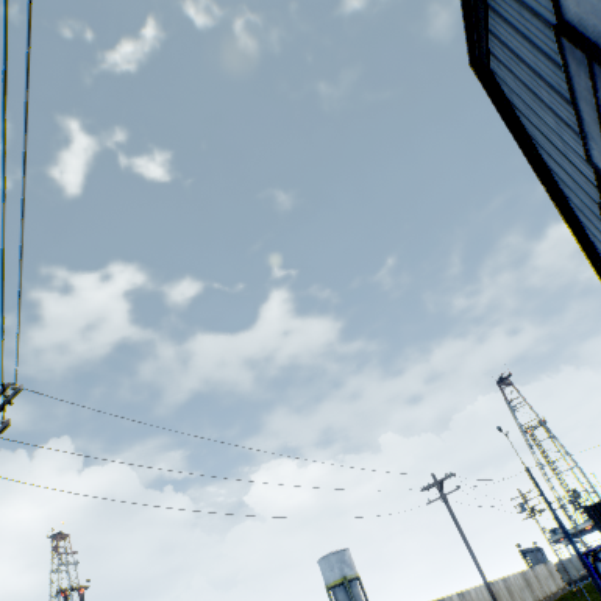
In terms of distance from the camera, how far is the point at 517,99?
16999 mm

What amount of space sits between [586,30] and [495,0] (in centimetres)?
415

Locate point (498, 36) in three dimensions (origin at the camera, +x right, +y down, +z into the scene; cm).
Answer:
(538, -704, 1452)

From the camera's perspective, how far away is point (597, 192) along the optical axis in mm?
15601

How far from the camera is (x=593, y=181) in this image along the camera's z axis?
15.2 m

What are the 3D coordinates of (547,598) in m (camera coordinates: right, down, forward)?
(24.29, 29.61, 46.85)

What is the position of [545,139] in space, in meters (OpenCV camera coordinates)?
(7.97, -5.09, 17.07)

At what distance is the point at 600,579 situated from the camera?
2617 cm

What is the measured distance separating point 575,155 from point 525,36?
4200 mm

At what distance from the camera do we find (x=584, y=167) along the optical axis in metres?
15.1

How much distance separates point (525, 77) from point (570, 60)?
4481 millimetres

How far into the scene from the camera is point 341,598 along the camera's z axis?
53.6m

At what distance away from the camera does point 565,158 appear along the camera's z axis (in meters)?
16.3

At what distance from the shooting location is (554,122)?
1490 centimetres

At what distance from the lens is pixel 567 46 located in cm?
1024
